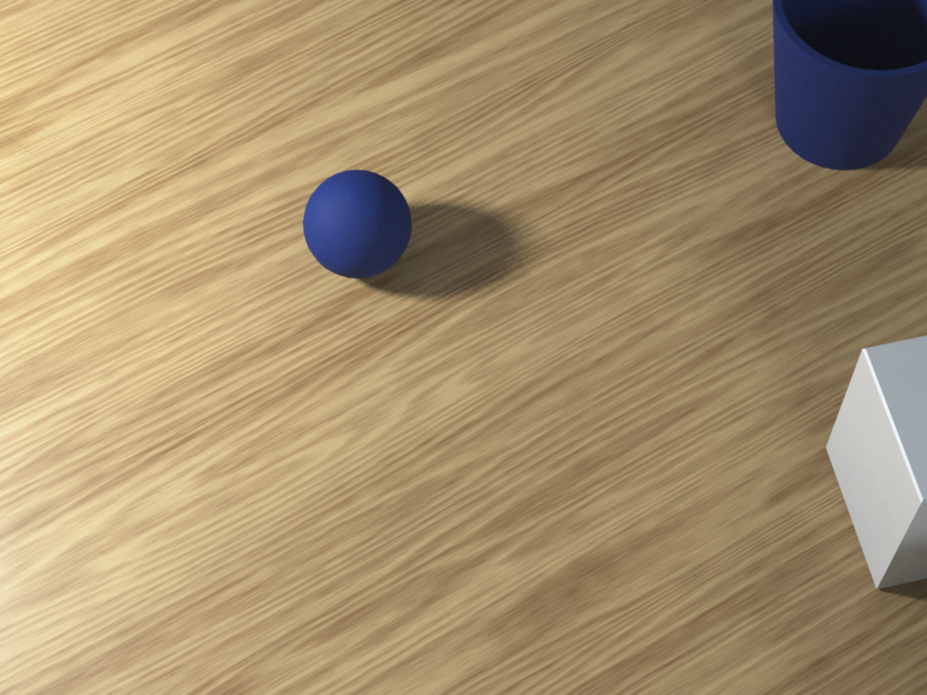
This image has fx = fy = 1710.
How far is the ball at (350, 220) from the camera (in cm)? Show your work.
Actual span ≈ 4.2 cm
Edge pixels: (309, 200), (406, 248)
Apparent span = √((406 - 309)² + (248 - 200)²) = 108 px
Distance = focal length × actual span / apparent span = 1710 × 4.2 / 108 = 66.5 cm
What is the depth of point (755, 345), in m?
0.667
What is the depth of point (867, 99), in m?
0.649
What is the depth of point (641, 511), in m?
0.635
